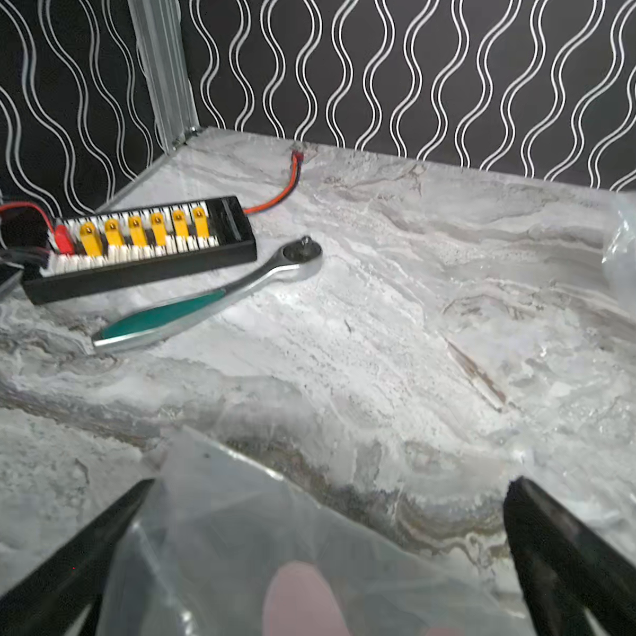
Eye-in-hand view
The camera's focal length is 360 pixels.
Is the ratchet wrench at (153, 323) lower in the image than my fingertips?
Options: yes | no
no
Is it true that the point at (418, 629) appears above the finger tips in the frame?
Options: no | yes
no
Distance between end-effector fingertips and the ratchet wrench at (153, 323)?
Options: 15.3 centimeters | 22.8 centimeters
15.3 centimeters
